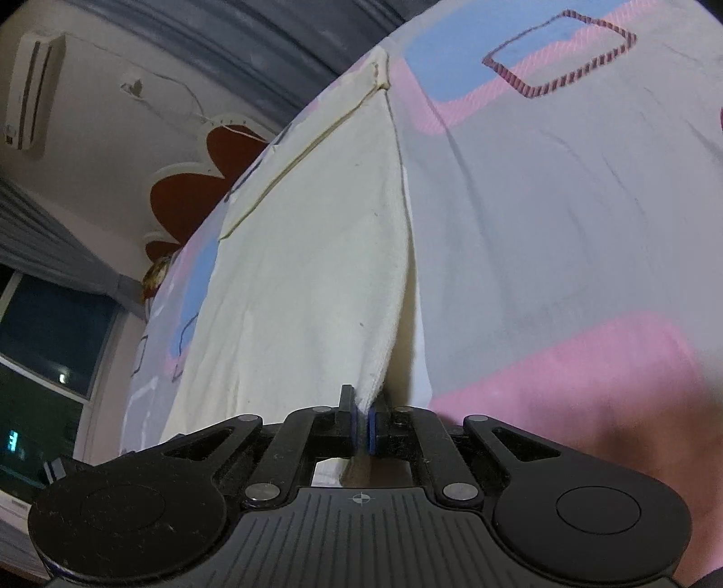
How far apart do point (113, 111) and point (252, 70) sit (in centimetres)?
92.8

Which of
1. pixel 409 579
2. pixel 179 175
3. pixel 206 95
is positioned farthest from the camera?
pixel 179 175

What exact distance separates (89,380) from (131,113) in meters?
1.68

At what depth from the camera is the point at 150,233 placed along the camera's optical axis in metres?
1.99

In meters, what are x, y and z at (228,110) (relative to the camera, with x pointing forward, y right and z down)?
(1.367, -0.659, -1.020)

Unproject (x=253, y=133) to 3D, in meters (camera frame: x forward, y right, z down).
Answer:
(1.453, -0.538, -0.907)

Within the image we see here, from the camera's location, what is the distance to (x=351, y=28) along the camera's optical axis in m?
1.02

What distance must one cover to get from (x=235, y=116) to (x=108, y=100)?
2.678ft

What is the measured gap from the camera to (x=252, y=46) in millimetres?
1027

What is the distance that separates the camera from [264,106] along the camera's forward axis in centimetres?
130.7

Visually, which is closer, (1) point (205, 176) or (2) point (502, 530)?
(2) point (502, 530)

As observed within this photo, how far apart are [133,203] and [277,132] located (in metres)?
1.17

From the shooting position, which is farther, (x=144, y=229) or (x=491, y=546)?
(x=144, y=229)

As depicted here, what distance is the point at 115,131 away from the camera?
1344 mm

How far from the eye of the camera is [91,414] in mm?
1585

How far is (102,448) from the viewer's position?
155.6 cm

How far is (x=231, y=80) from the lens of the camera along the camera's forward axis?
46.17 inches

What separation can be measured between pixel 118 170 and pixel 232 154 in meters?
0.86

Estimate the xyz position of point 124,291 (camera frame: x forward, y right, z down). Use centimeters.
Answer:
(195.5, -166.7, -15.8)

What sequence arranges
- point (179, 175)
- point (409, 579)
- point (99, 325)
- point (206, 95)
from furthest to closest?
point (99, 325) > point (179, 175) > point (206, 95) > point (409, 579)

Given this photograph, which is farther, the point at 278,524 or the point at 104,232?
the point at 104,232

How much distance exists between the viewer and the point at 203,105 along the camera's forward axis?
1336 mm

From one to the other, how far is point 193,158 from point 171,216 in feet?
1.52
